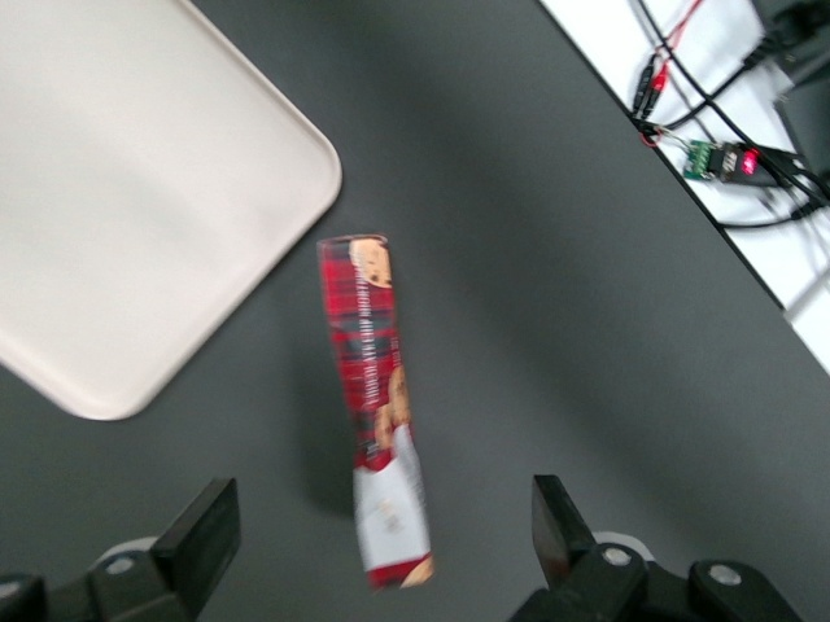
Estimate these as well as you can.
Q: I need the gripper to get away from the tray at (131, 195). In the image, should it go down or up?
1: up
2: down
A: 2: down
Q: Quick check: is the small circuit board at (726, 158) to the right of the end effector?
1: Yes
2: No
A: 1: Yes
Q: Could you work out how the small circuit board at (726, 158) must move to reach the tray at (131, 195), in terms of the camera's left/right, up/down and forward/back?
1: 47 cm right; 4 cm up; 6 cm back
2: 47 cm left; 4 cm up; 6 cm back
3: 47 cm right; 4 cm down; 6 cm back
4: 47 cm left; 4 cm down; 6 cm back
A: 4: 47 cm left; 4 cm down; 6 cm back
